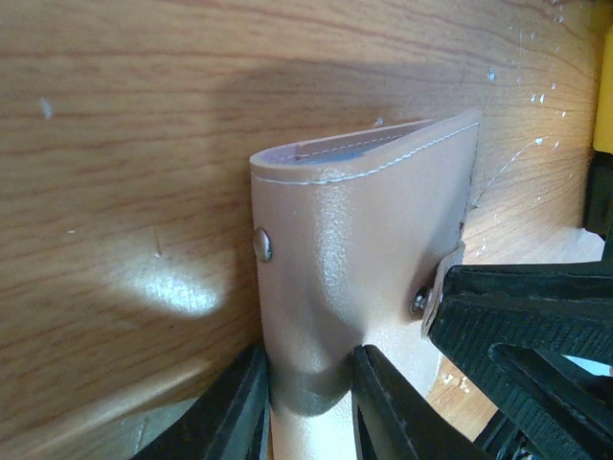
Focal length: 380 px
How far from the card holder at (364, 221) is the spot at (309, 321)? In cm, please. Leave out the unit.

2.3

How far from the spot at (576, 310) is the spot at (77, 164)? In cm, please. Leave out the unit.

10.3

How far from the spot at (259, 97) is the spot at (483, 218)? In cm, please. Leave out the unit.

14.0

